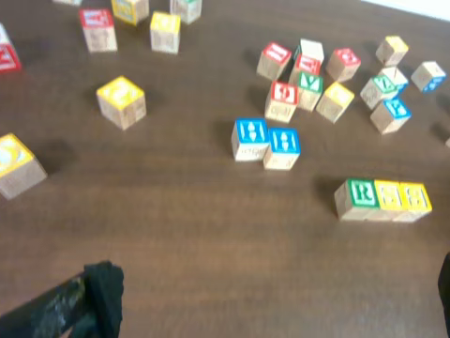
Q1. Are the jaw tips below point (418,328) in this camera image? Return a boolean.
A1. False

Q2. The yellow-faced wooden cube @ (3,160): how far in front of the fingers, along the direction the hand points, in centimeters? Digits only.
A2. 13.2

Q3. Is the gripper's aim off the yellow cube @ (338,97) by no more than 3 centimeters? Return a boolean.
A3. False

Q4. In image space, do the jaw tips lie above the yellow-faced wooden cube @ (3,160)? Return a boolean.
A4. False

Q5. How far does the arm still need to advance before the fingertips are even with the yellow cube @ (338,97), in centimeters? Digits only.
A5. 29.7

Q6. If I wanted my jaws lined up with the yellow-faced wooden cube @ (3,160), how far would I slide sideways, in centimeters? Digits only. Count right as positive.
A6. -19.8

